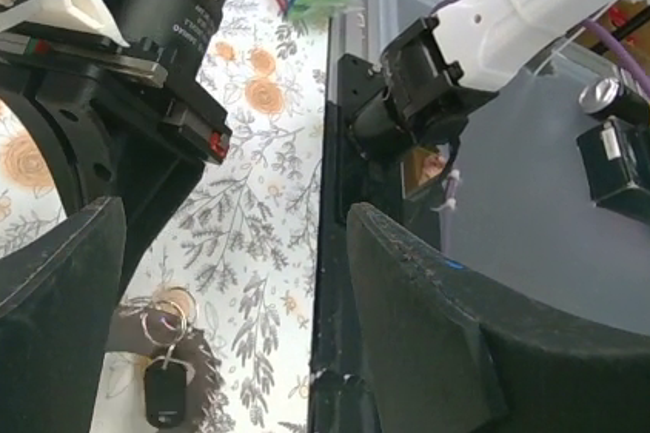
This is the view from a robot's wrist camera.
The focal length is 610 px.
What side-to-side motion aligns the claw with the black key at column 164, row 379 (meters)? 0.045 to the left
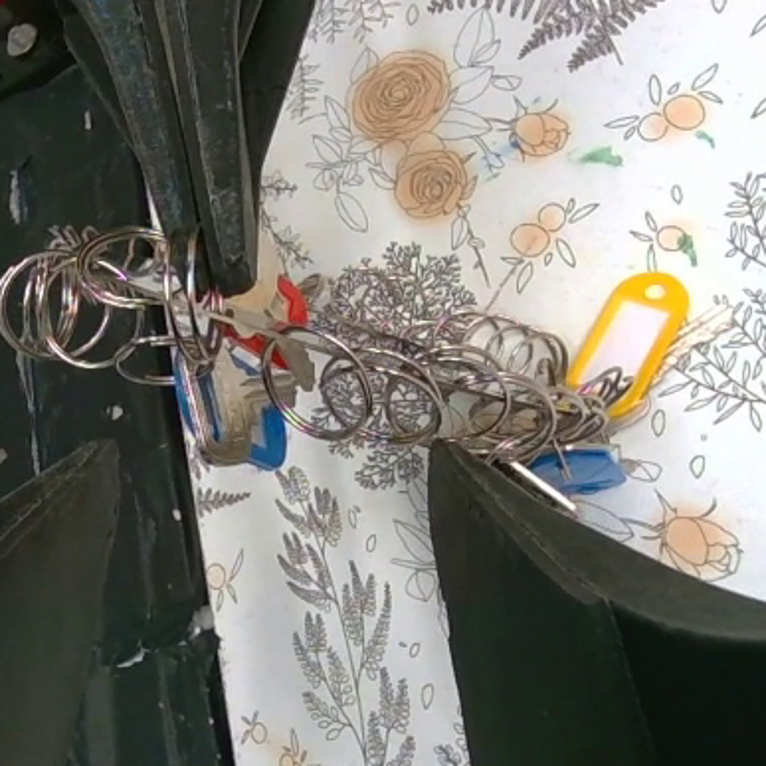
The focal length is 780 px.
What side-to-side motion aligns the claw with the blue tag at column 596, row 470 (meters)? 0.092 to the right
